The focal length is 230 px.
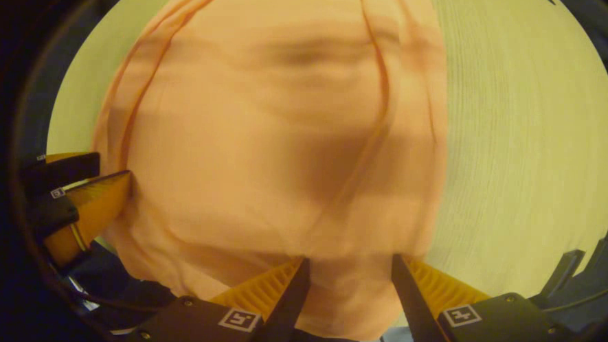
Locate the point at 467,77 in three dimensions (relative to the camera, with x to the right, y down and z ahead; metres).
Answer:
(0.109, -0.076, 0.107)

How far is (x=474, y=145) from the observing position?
110 mm

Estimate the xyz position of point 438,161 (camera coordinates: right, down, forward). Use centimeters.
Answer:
(8.0, -0.7, 11.4)

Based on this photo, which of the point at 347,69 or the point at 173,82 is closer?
the point at 347,69

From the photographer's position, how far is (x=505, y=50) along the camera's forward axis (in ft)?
0.318

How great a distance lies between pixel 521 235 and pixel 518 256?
2.5 centimetres

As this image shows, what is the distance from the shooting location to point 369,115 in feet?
0.386

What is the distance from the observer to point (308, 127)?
0.124 metres

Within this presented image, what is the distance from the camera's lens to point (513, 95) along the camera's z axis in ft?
0.327

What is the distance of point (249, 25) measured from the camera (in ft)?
0.414

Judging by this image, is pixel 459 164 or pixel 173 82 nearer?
pixel 459 164

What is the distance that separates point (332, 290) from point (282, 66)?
0.170 m

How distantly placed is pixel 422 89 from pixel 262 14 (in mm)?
133

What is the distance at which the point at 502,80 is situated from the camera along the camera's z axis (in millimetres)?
101

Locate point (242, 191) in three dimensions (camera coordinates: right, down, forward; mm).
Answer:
(-39, 15, 133)

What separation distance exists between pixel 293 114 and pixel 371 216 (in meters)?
0.082

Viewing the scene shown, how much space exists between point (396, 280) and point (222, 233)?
0.392 ft

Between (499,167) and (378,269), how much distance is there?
0.385ft

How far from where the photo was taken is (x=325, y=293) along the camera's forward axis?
0.131m

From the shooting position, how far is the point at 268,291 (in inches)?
3.95
